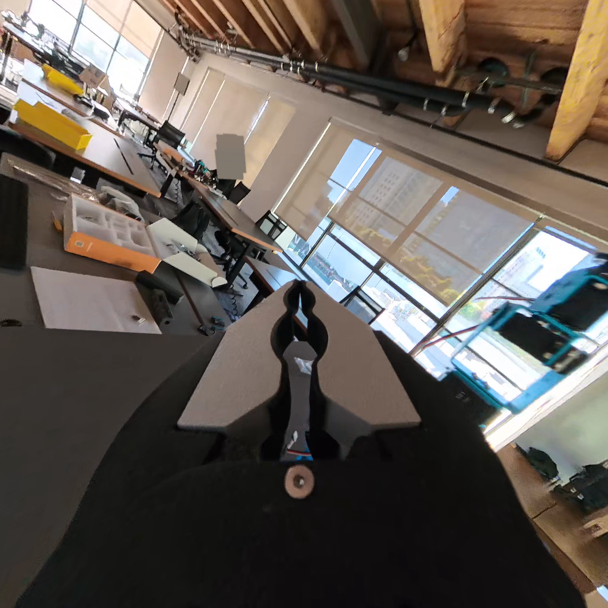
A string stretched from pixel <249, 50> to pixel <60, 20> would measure 12.3 feet.
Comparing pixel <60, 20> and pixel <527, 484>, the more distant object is pixel <60, 20>.
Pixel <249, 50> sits 16.1 feet from the camera.
